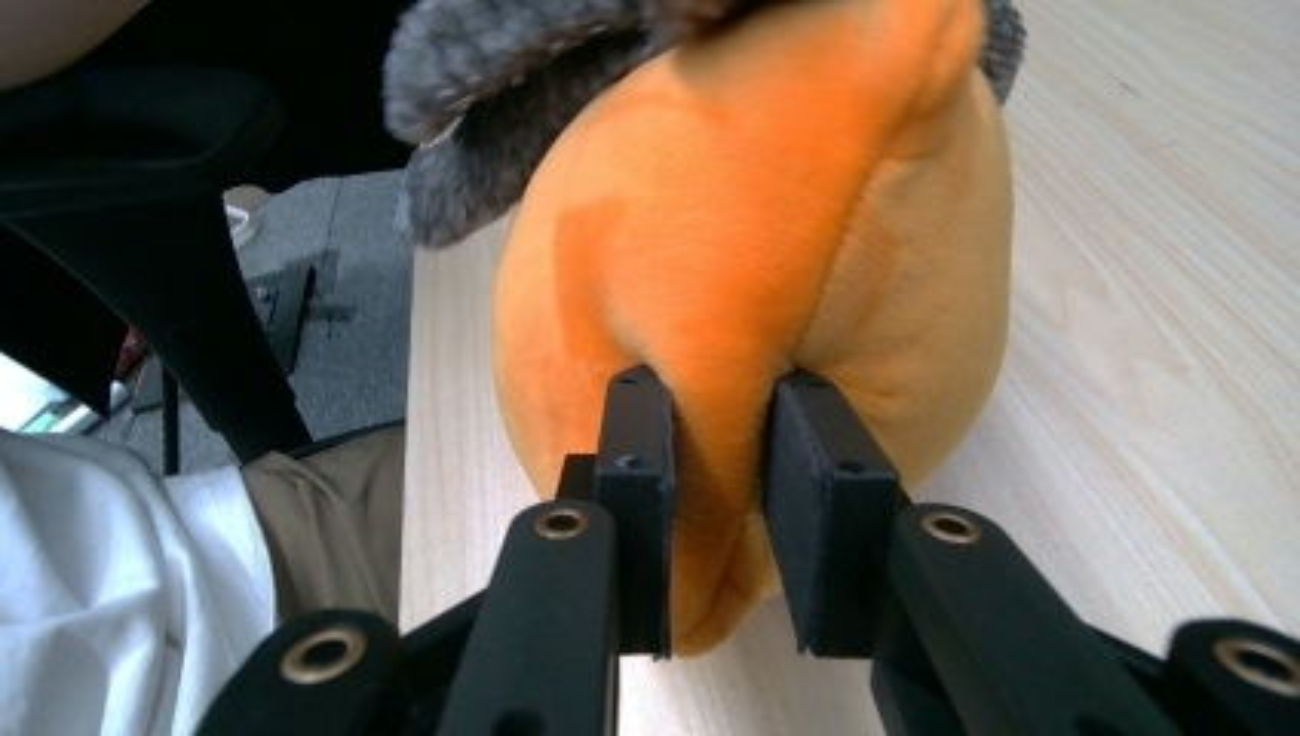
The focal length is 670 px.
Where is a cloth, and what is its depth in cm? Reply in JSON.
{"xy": [136, 590], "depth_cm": 26.0}
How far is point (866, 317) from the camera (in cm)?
10.0
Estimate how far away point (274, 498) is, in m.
0.327
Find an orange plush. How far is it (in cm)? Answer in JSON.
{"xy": [761, 234], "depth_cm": 10.7}
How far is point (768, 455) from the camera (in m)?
0.100
